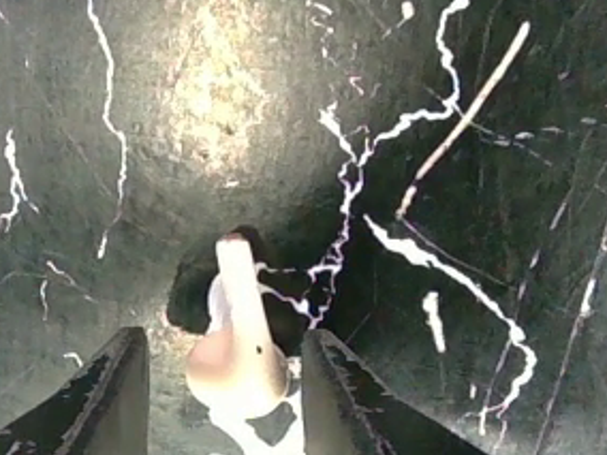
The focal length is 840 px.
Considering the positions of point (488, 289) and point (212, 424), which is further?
point (212, 424)

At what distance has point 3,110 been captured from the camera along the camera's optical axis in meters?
0.153

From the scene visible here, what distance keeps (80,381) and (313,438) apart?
38mm

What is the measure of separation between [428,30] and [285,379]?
0.064 m

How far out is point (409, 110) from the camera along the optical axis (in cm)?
13.6

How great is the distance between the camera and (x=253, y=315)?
145mm

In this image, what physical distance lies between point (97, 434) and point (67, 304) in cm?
7.1

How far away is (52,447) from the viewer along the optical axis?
0.090m

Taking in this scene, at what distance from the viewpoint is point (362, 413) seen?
0.103m

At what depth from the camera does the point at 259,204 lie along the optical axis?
0.147 metres

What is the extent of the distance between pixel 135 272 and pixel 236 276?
2.3 cm

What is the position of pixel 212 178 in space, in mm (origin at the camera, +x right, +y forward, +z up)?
(-16, 147, 9)

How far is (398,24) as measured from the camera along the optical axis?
0.435 feet

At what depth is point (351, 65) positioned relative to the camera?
0.447ft

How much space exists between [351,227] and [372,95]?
0.90 inches

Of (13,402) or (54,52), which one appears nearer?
(54,52)

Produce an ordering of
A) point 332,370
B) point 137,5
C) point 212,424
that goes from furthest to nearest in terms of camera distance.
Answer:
point 212,424 > point 137,5 > point 332,370

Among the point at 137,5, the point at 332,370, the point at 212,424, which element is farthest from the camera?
the point at 212,424

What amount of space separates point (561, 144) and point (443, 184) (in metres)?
0.019

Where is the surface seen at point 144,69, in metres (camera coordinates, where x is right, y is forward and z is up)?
(-0.028, 0.144, 0.027)

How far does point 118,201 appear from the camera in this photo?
0.153 m

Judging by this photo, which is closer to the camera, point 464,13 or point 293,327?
point 464,13

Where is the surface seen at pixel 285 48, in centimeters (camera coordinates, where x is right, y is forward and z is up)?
(-0.3, 13.8, 2.9)
